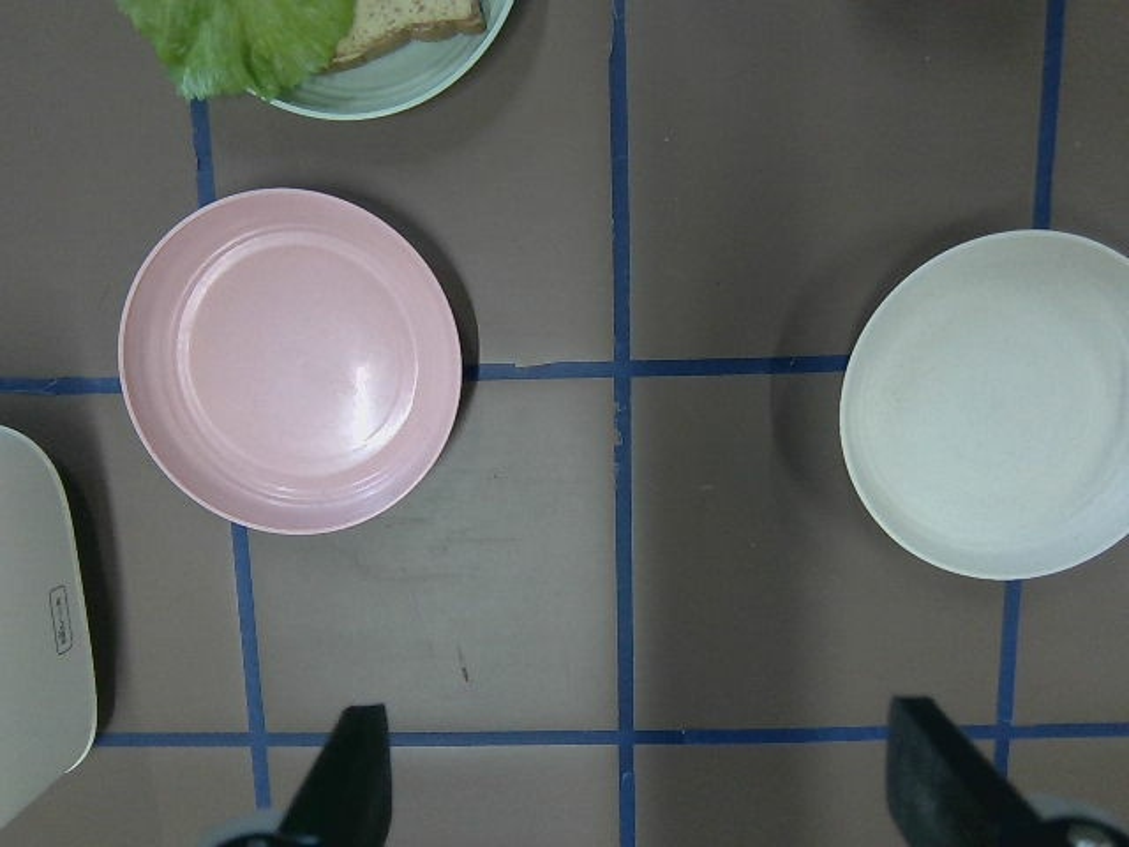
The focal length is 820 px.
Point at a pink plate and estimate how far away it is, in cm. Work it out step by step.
Location: (291, 362)
Edge pixels: (291, 189), (291, 535)
Span in the image = 535 − 189 = 346 px
Real span ≈ 20.3 cm
Distance = focal length × real span ÷ span in the image = 820 × 20.3 ÷ 346 = 48.1 cm
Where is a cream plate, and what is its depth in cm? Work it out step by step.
Location: (992, 403)
Edge pixels: (984, 237), (984, 579)
Span in the image = 579 − 237 = 342 px
Real span ≈ 19.8 cm
Distance = focal length × real span ÷ span in the image = 820 × 19.8 ÷ 342 = 47.5 cm
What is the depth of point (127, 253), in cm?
48.8
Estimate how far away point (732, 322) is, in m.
0.483
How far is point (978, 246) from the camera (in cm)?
44.2
